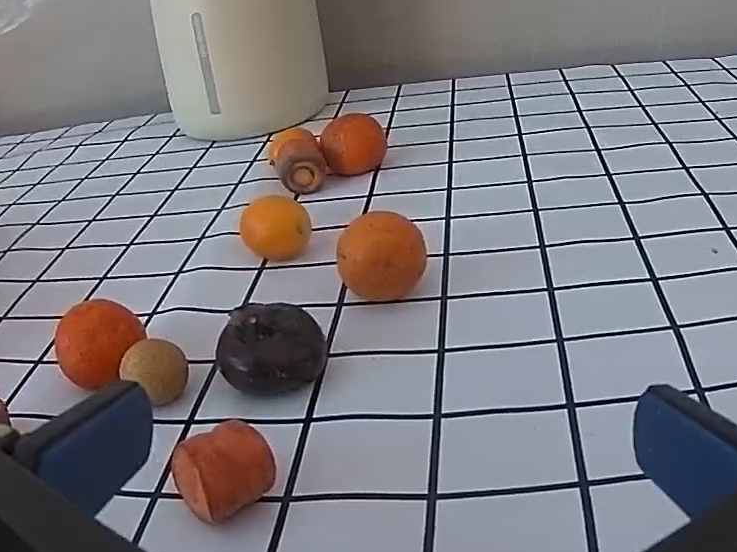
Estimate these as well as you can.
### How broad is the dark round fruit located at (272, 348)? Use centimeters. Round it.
4

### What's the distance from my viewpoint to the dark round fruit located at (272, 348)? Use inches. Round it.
11

